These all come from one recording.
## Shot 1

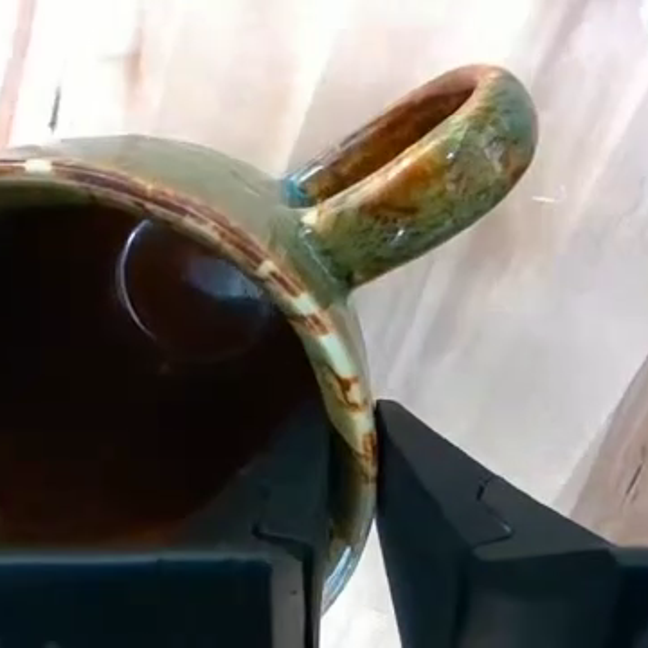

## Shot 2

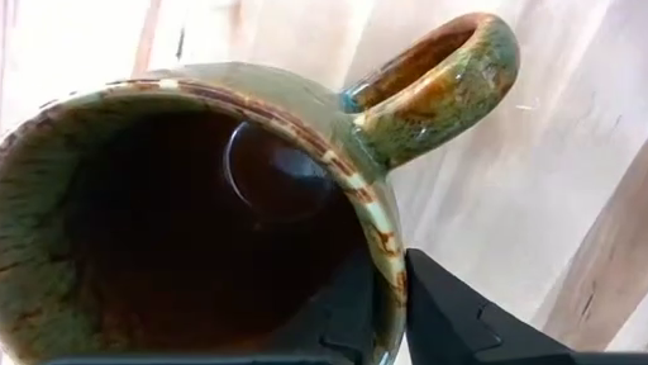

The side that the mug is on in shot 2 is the left.
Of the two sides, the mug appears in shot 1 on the left.
